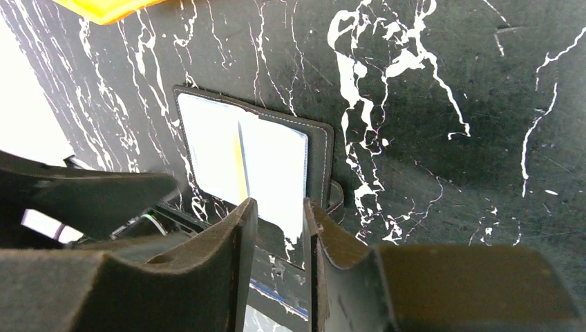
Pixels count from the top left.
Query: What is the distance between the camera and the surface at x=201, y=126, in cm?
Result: The surface at x=201, y=126 sits 25.5 centimeters from the camera.
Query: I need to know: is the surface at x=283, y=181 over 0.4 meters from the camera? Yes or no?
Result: No.
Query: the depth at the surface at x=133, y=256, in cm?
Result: The surface at x=133, y=256 sits 15.7 centimeters from the camera.
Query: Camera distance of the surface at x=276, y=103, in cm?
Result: The camera is separated from the surface at x=276, y=103 by 20.9 centimeters.
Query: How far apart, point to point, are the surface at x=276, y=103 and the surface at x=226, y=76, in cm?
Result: From the surface at x=276, y=103 to the surface at x=226, y=76 it is 4.9 centimeters.
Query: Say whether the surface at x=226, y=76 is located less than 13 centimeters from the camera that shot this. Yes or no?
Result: No.
